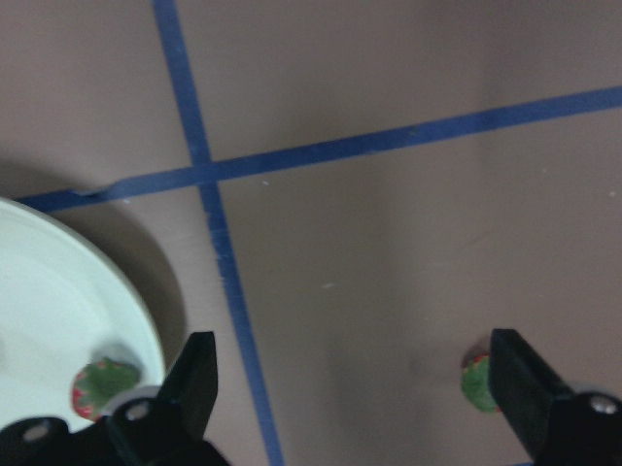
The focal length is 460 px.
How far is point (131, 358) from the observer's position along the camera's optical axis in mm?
239

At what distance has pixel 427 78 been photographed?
0.201m

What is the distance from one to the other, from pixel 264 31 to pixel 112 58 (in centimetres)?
6.7

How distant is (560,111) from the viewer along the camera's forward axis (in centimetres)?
20.9

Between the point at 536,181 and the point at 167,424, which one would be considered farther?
the point at 536,181

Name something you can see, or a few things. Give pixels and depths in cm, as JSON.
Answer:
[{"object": "loose berry", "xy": [479, 380], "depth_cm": 25.0}]

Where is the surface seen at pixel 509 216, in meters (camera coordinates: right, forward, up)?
(0.096, 0.228, 0.008)

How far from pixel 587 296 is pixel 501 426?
99 mm

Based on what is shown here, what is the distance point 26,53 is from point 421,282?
0.694ft

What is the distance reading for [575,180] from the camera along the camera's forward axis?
0.727 ft

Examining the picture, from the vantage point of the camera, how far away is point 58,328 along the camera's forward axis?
0.777 ft

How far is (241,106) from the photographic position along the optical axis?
0.668 ft

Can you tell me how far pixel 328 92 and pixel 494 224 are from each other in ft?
0.348

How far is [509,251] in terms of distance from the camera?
0.773 feet

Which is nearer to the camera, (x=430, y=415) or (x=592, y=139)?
(x=592, y=139)

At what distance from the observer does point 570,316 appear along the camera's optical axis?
0.830 feet

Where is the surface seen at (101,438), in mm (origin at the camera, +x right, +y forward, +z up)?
(-45, 94, -43)

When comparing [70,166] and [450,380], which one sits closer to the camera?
[70,166]
